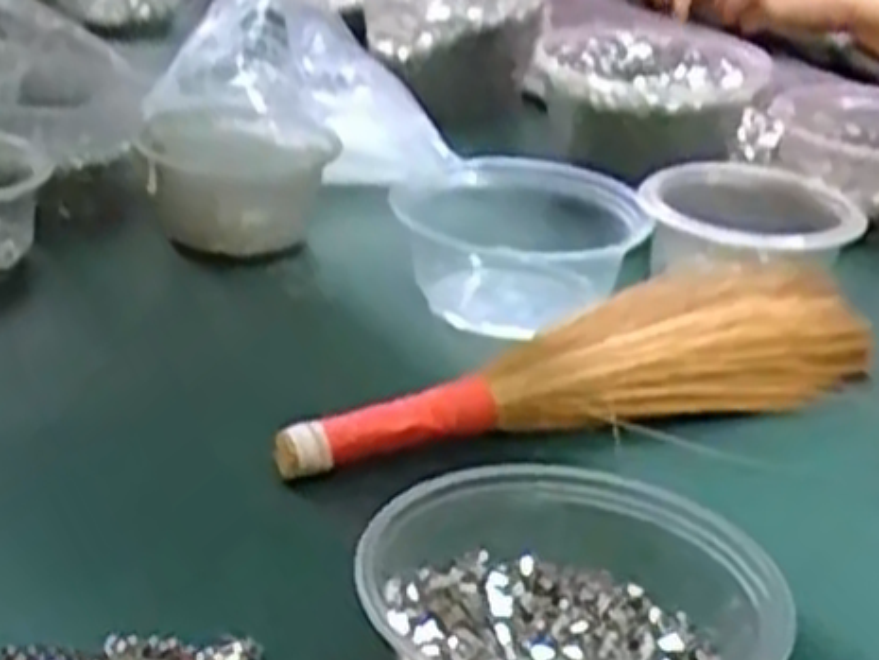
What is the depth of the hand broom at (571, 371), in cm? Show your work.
Endpoints: (275, 437), (870, 352)
Real span ~ 27.9 cm
Span in pixels = sqrt((870 - 275)**2 + (437 - 352)**2) = 601 px
Focal length ~ 1400 px
Distance from the camera = focal length * real span / span in pixels = 1400 * 27.9 / 601 = 65.0 cm
